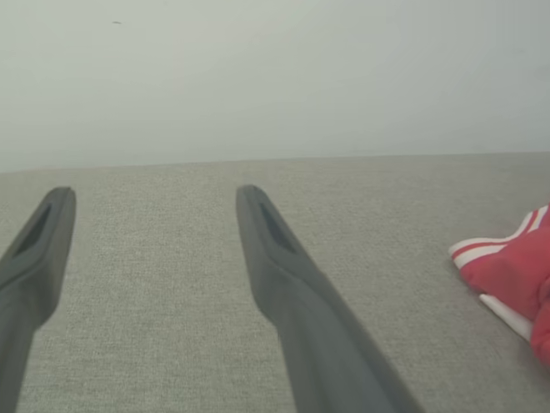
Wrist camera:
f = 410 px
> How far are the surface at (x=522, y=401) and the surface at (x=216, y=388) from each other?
Around 0.169 m.
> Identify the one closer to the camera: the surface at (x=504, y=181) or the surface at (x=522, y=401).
The surface at (x=522, y=401).
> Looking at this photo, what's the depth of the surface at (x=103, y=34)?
Around 0.561 m.
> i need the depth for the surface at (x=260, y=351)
Around 0.270 m.
